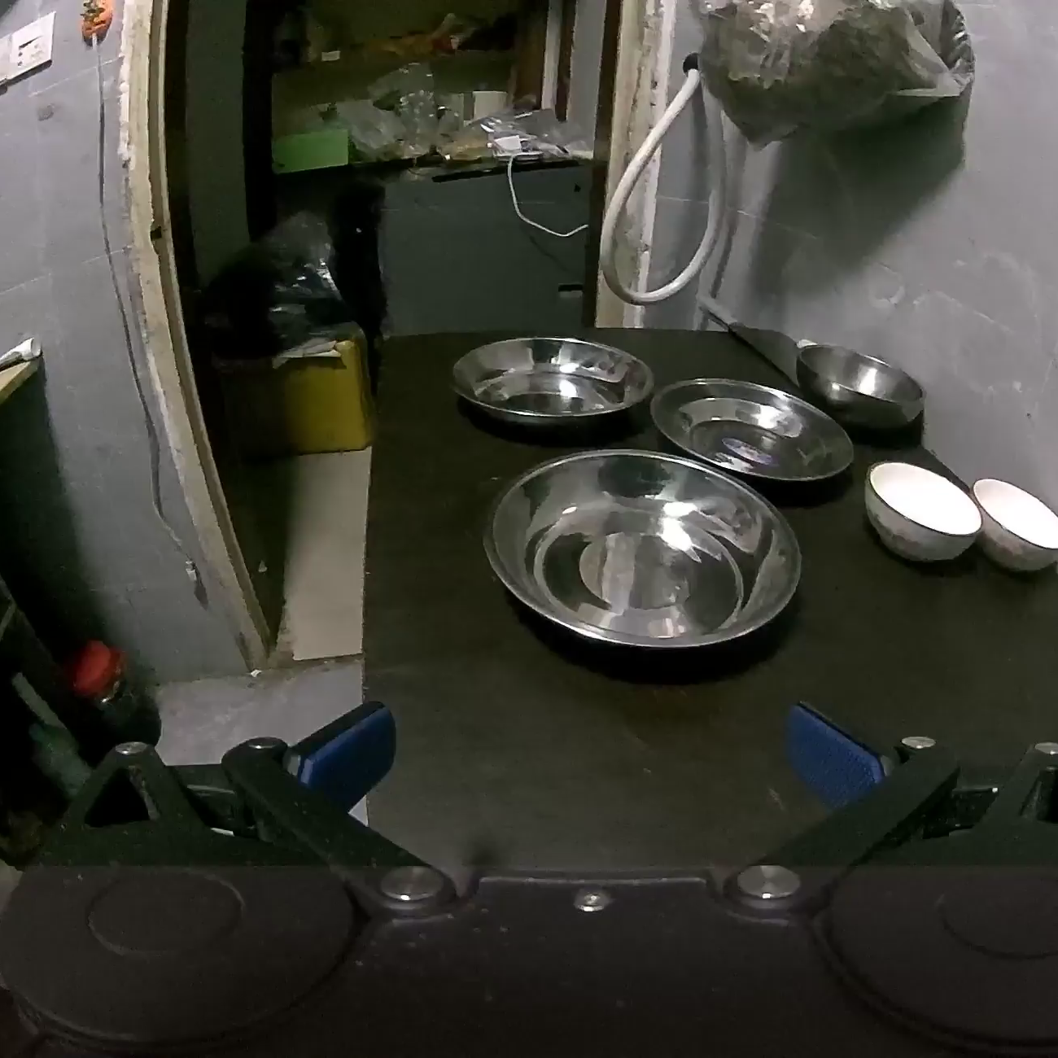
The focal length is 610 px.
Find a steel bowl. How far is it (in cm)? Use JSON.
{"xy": [631, 548], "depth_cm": 32.0}
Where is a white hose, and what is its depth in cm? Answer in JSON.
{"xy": [649, 148], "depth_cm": 72.4}
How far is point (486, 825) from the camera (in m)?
0.19
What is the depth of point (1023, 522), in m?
0.36
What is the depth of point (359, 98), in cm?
149.2
